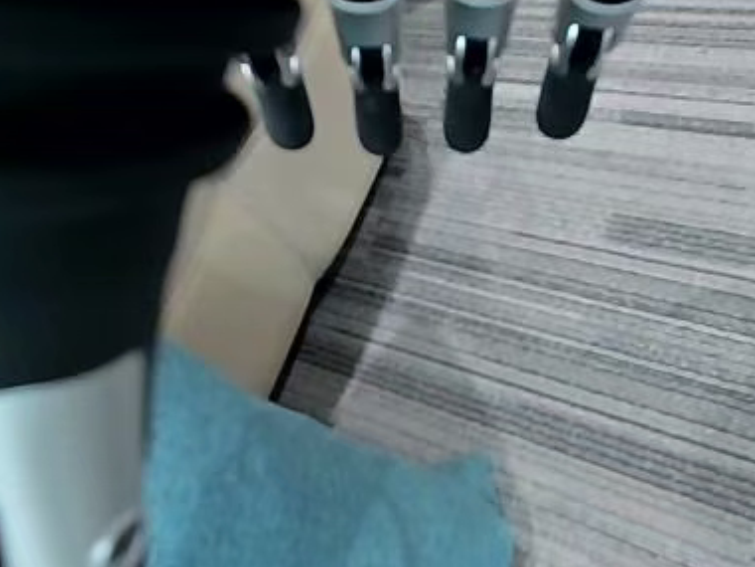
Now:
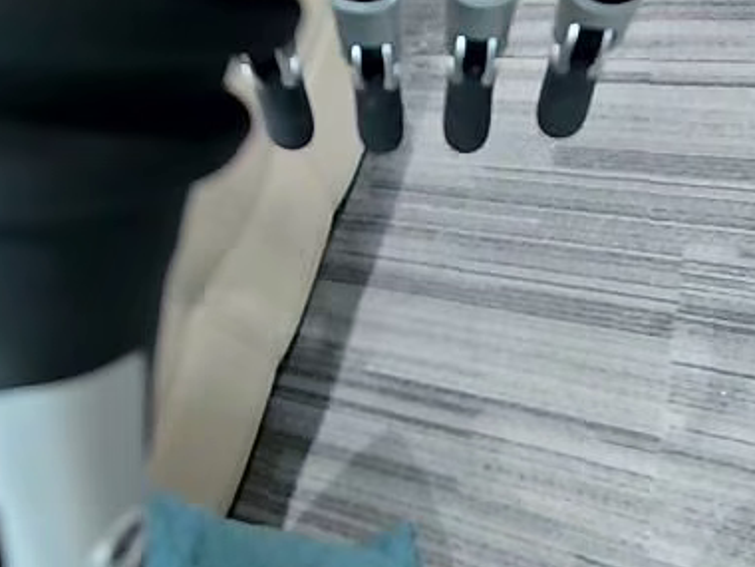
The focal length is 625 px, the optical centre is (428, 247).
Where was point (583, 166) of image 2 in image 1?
[648, 245]
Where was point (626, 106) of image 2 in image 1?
[715, 167]
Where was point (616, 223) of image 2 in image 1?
[688, 334]
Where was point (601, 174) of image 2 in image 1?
[672, 259]
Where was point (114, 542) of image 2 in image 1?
on the gripper
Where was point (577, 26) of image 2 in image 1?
on the gripper
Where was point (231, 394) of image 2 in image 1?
hidden
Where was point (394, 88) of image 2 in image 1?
on the gripper
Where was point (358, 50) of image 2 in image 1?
on the gripper
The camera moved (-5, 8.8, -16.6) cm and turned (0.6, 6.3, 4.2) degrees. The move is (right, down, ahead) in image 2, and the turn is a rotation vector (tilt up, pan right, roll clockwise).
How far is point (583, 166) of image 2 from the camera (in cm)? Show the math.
In image 1: (648, 245)
Lens distortion: small
With the camera's turn undone = (648, 245) rotated by (-0.6, -6.3, -4.2) degrees = (573, 238)
Disparity in y = 238 − 166 = 72 px
Pixels from centre = 238 − 247 = -9 px
Depth = (focal length × move down − pixels from centre × move ahead) / disparity = (625 × 8.8 − (-9) × (-16.6)) / 72 = (5500 − 149.4) / 72 = 5350.6 / 72 = 74.3 cm
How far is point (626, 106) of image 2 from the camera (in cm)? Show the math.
In image 1: (715, 167)
Lens distortion: small
With the camera's turn undone = (715, 167) rotated by (-0.6, -6.3, -4.2) degrees = (629, 159)
Disparity in y = 159 − 106 = 53 px
Pixels from centre = 159 − 247 = -88 px
Depth = (focal length × move down − pixels from centre × move ahead) / disparity = (625 × 8.8 − (-88) × (-16.6)) / 53 = (5500 − 1460.8) / 53 = 4039.2 / 53 = 76.2 cm
